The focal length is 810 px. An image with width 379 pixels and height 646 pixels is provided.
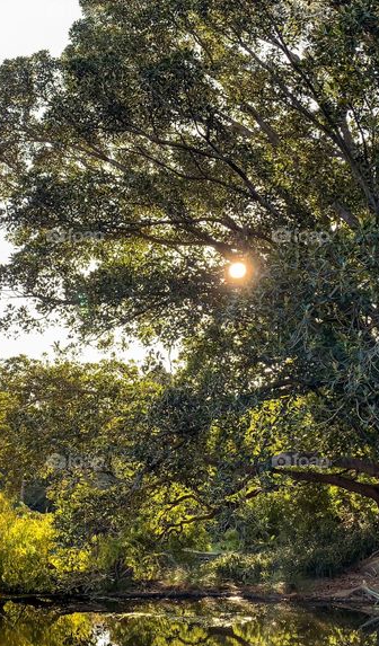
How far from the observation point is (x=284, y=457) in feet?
49.1

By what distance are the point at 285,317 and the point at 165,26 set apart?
5580 mm

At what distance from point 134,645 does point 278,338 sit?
5.30 m

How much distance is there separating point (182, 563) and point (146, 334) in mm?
7739

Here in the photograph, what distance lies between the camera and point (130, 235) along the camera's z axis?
15.9 meters

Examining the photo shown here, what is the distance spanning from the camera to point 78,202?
48.1ft

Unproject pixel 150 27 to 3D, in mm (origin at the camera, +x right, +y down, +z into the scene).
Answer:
(-690, -5099, 14623)

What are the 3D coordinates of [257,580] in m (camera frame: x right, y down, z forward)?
(1.71, 6.44, 19.89)

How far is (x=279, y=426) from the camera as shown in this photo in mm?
13093

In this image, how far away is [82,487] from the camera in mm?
13942

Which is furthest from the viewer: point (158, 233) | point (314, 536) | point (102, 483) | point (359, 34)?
point (314, 536)

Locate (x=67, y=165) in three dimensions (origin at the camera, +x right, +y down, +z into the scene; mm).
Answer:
(-2481, -3157, 16667)

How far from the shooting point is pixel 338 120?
14.4m

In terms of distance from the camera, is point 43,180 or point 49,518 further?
point 49,518

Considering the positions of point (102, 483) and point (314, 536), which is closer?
point (102, 483)

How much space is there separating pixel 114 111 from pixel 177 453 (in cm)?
597

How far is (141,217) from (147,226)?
0.34 meters

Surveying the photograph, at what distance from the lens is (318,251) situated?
42.7ft

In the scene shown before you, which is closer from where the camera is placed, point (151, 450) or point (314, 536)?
point (151, 450)

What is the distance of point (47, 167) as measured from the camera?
16696 mm

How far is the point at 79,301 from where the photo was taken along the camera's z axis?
52.2 feet

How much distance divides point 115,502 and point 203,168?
636cm

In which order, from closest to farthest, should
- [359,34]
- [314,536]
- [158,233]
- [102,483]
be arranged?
[359,34] → [102,483] → [158,233] → [314,536]
